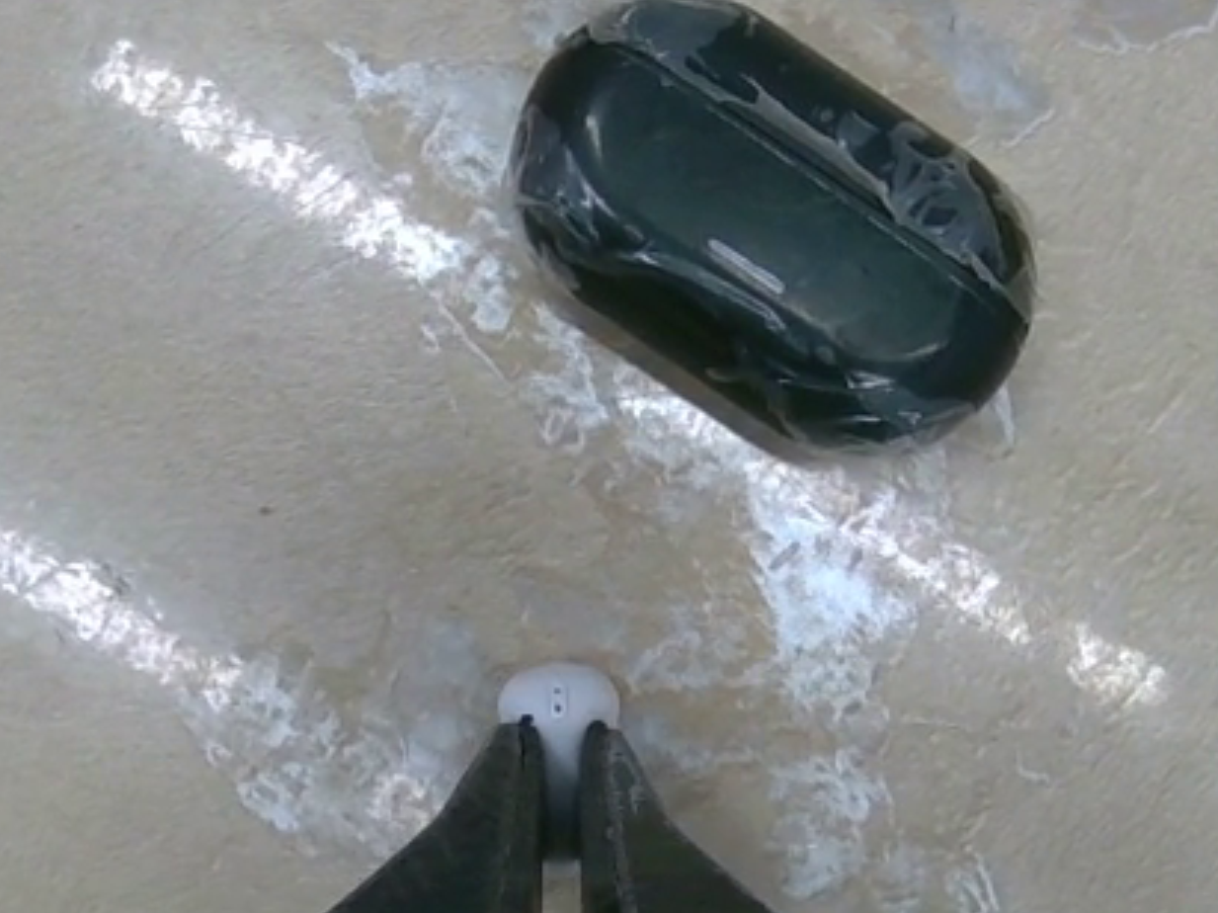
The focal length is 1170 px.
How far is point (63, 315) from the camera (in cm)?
15.9
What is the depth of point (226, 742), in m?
0.16
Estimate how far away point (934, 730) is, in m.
0.16
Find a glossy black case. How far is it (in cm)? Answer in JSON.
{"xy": [804, 253], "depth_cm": 13.2}
